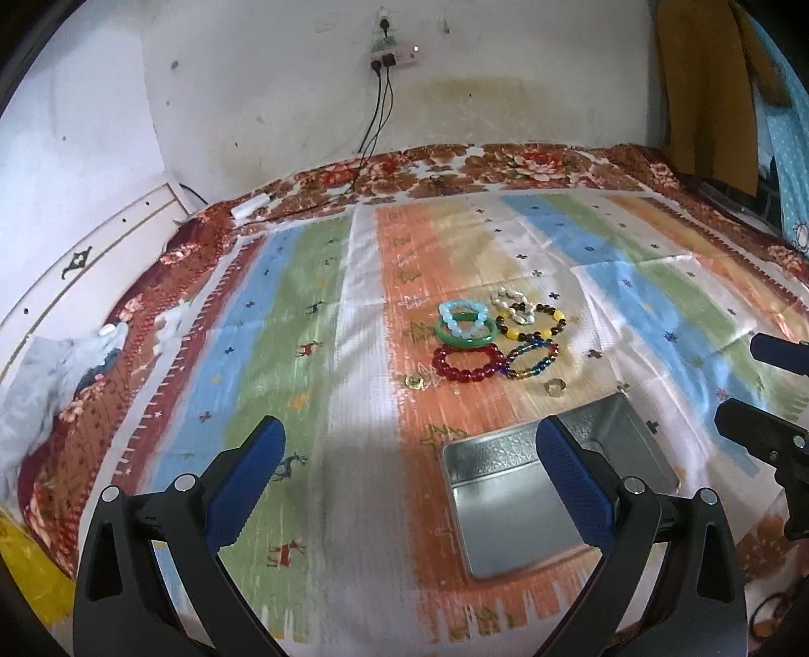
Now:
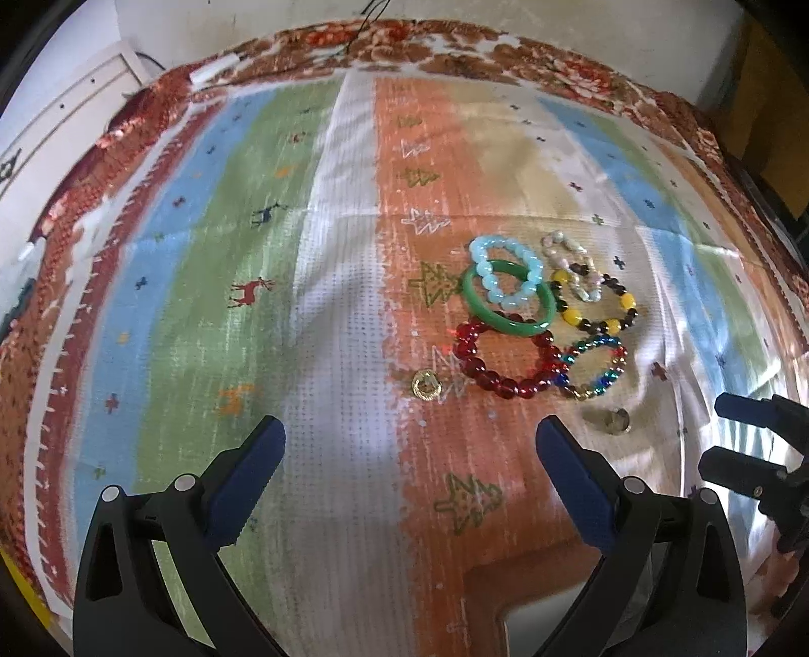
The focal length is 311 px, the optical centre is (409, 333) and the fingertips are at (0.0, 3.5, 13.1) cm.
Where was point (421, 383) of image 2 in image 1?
[411, 380]
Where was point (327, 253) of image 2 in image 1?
[354, 324]
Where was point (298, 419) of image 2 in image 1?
[338, 403]
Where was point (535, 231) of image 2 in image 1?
[486, 292]
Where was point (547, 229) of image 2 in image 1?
[495, 288]
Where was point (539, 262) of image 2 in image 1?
[487, 308]
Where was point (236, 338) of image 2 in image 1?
[300, 372]
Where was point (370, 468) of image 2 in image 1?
[380, 425]
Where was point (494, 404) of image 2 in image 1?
[458, 387]
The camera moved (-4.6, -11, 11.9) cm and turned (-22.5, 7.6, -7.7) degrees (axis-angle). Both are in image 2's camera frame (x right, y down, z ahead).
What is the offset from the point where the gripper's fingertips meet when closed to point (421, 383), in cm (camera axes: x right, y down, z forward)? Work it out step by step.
In image 1: (411, 380)
Lens distortion: small
Corrected for the turn = (411, 380) rotated by (22.5, -7.6, 7.7) degrees = (371, 253)
Disparity in y = 253 - 383 = -130 px
Pixels from centre = 253 - 333 = -80 px
Depth = (focal length * move down - pixels from centre * move ahead) / disparity = (311 * (-11) - (-80) * 11.9) / (-130) = (-3421 - (-952)) / (-130) = -2469 / (-130) = 19.0 cm
Right of the camera = (x - centre x) * depth / focal length = (421 - 409) * 19.0 / 311 = 0.7 cm
Down from the camera = (y - centre y) * depth / focal length = (383 - 333) * 19.0 / 311 = 3.1 cm
Offset = (right, down, depth) - fingertips = (0.7, 3.1, 19.0) - (0.0, 3.5, 13.1) = (0.7, -0.4, 5.9) cm
If I closed now, would that point be between the fingertips? no
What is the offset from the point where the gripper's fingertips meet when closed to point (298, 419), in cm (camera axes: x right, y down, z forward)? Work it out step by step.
In image 1: (338, 403)
Lens distortion: small
Corrected for the turn = (338, 403) rotated by (22.5, -7.6, 7.7) degrees = (292, 266)
Disparity in y = 266 - 419 = -153 px
Pixels from centre = 266 - 333 = -67 px
Depth = (focal length * move down - pixels from centre * move ahead) / disparity = (311 * (-11) - (-67) * 11.9) / (-153) = (-3421 - (-797.3)) / (-153) = -2623.7 / (-153) = 17.1 cm
Right of the camera ~ -6.6 cm
Down from the camera ~ 5.1 cm
Offset = (right, down, depth) - fingertips = (-6.6, 5.1, 17.1) - (0.0, 3.5, 13.1) = (-6.6, 1.6, 4.0) cm
If I closed now, would that point be between the fingertips? no
